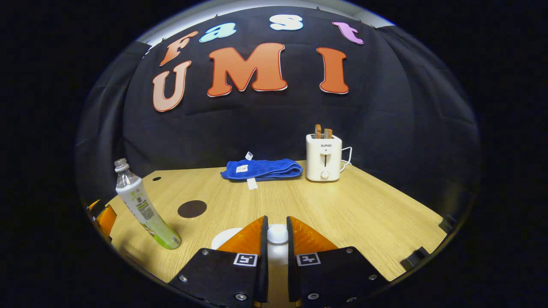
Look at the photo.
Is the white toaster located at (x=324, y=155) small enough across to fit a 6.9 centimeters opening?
No.
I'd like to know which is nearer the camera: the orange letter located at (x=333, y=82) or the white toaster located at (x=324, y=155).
white toaster
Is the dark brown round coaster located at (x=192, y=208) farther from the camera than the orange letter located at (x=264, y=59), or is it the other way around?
orange letter
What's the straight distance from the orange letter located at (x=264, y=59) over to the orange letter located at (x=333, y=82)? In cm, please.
38.9
